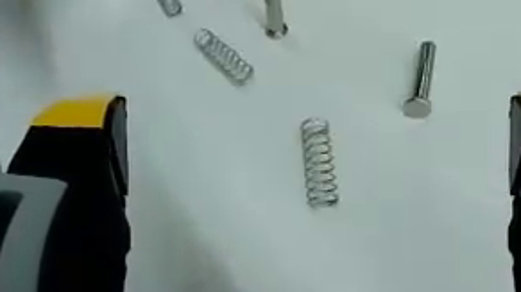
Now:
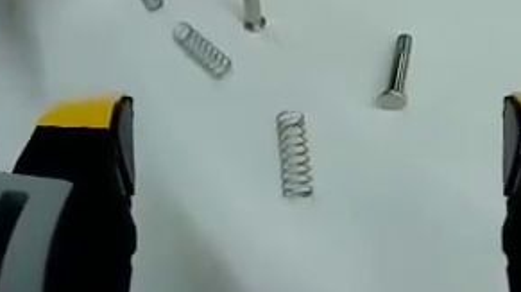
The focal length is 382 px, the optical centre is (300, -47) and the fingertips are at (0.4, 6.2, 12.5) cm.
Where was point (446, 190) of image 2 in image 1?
[468, 197]
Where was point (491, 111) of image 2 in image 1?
[501, 114]
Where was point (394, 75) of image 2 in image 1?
[419, 83]
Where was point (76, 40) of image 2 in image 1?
[91, 42]
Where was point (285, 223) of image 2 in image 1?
[306, 231]
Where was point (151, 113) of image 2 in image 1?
[167, 118]
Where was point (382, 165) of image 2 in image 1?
[406, 173]
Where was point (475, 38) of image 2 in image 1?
[494, 44]
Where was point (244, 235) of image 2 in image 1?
[266, 244]
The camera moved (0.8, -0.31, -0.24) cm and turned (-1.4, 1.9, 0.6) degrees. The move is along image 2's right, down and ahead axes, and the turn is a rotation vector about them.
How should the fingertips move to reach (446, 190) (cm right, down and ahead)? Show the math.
Match in image 1: (468, 197)
Lens distortion: too large to triangulate
Depth by eye ≈ 16.9 cm
Right of the camera ≈ 8.0 cm
Down from the camera ≈ 13.1 cm
From the fingertips = (right, down, depth) - fingertips = (8.0, 13.1, 16.9) - (0.4, 6.2, 12.5) = (7.6, 6.9, 4.4) cm
Between the fingers? no
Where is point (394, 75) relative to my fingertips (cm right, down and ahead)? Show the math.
Match in image 1: (419, 83)
Lens distortion: too large to triangulate
Depth by eye ≈ 24.5 cm
Right of the camera ≈ 6.4 cm
Down from the camera ≈ 8.4 cm
From the fingertips = (right, down, depth) - fingertips = (6.4, 8.4, 24.5) - (0.4, 6.2, 12.5) = (6.0, 2.2, 12.0) cm
Between the fingers? no
